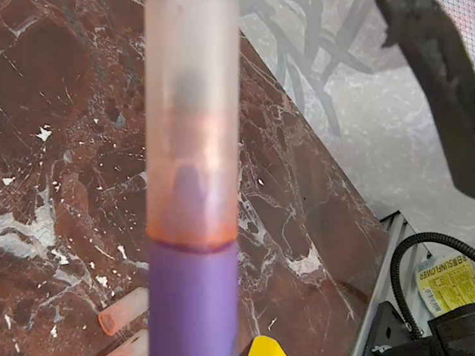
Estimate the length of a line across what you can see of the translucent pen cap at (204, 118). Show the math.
True size ≈ 1.4 cm
Edge pixels: (146, 118), (237, 118)
Size in pixels = 237 - 146 = 91 px
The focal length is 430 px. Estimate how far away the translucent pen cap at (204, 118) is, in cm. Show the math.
Depth = focal length × true size / size in pixels = 430 × 1.4 / 91 = 6.6 cm
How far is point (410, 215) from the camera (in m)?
0.68
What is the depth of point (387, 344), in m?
0.45
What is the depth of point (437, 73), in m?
0.10
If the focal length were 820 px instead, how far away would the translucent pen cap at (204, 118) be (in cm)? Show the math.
Depth = focal length × true size / size in pixels = 820 × 1.4 / 91 = 12.6 cm
